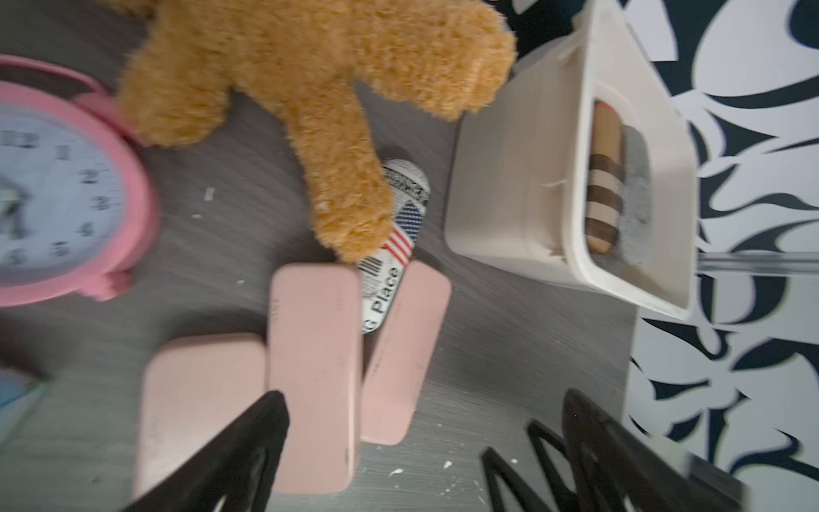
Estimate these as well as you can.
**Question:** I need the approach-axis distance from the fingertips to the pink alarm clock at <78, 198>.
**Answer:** Roughly 3.2 inches.

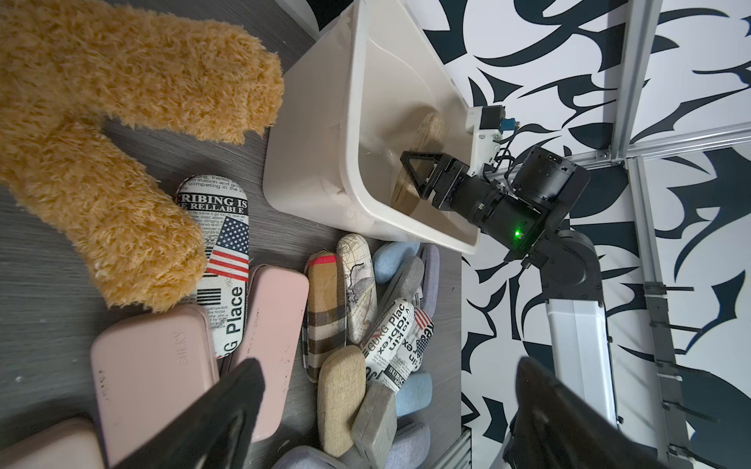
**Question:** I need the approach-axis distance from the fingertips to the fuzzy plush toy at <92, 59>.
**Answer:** Roughly 4.2 inches.

